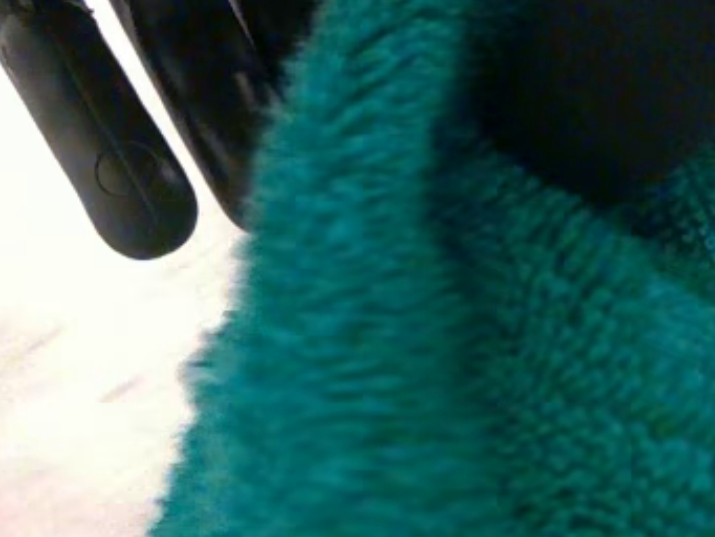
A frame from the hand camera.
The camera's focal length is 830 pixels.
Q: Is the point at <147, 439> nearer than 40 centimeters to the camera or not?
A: no
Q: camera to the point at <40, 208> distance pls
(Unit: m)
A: 0.573 meters
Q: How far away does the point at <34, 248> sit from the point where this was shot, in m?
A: 0.564 meters
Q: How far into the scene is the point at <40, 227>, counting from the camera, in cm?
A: 56.9 centimeters
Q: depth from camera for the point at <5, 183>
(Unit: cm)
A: 57.4 centimeters
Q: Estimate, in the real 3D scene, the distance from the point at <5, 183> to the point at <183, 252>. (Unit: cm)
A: 13.2 centimeters
